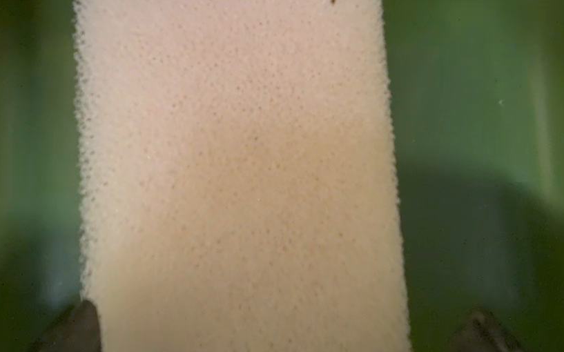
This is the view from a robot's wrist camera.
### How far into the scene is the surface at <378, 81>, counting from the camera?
0.106 m

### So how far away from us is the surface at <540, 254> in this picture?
0.160 m

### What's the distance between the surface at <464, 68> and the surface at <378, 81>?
0.069 m

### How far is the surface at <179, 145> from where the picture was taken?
0.103 m

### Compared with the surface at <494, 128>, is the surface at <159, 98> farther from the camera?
no

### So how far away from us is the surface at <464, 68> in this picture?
0.159 m

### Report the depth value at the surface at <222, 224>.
0.106 m

